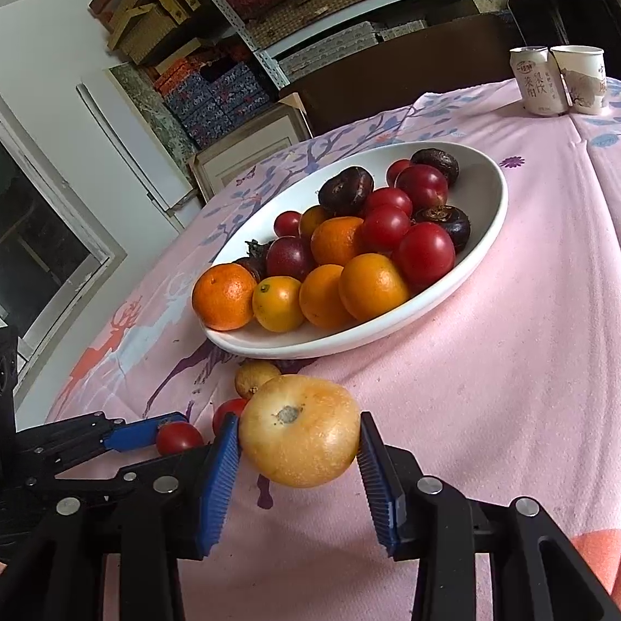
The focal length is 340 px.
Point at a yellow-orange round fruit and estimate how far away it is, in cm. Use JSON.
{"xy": [300, 436], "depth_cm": 10.6}
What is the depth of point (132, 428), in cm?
19.9
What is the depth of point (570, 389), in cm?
10.9
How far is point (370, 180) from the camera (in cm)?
21.8
